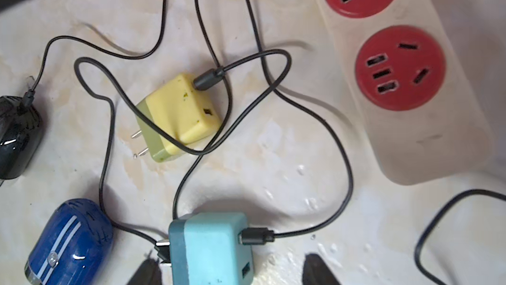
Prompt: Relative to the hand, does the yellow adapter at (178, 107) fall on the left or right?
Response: left

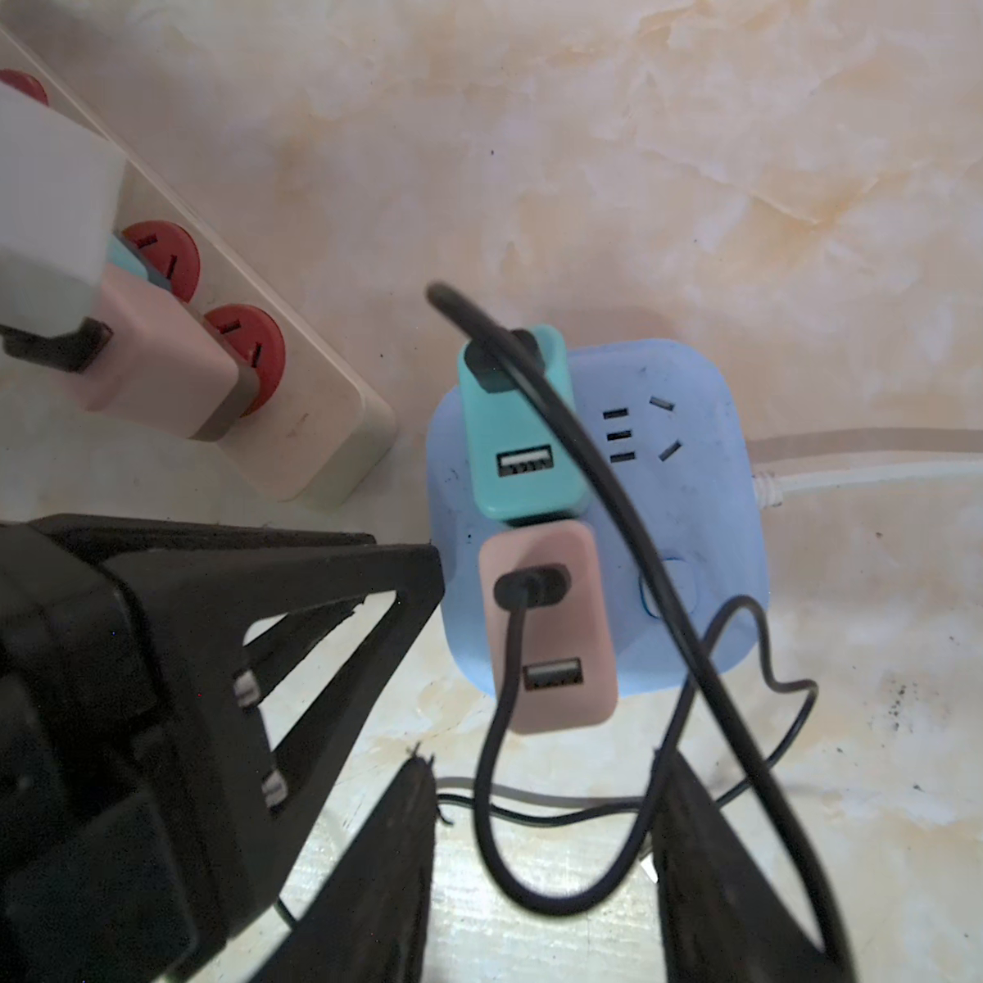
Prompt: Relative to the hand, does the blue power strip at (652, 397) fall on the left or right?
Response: right

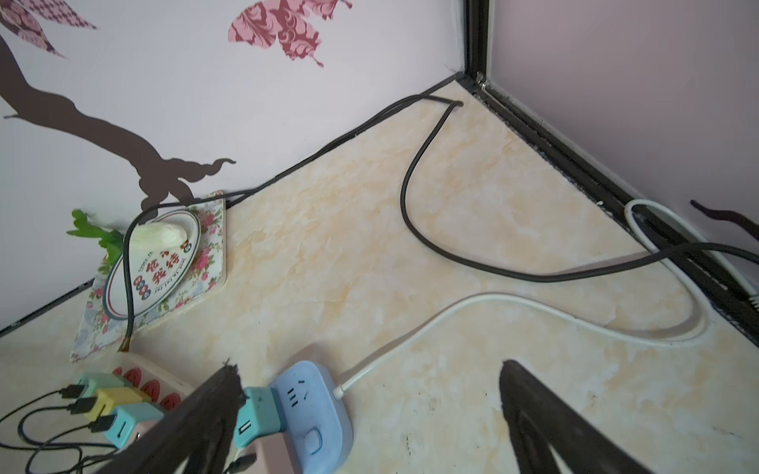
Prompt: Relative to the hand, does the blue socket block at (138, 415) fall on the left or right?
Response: left

